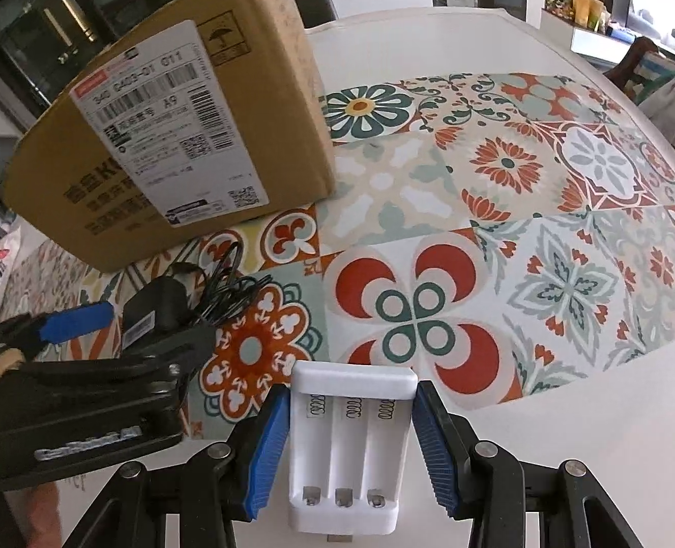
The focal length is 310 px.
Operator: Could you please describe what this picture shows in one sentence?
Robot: A black gripper with blue pads is at a white battery charger on a white table, with a colourful tile-patterned covering, a black cable and a cardboard box behind it.
Operator: Distance of the white battery charger @ x=352, y=449 from the lens, in cm?
Robot: 10.6 cm.
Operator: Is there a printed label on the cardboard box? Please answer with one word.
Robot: Yes
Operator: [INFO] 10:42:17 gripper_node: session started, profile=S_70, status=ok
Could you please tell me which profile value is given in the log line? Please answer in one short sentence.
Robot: The profile value is S_70.
Operator: Tell which is farther away: the spot at pixel x=132, y=223 or the spot at pixel x=194, y=366.
Robot: The spot at pixel x=132, y=223.
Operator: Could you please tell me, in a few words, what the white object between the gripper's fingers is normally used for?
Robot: Charging batteries.
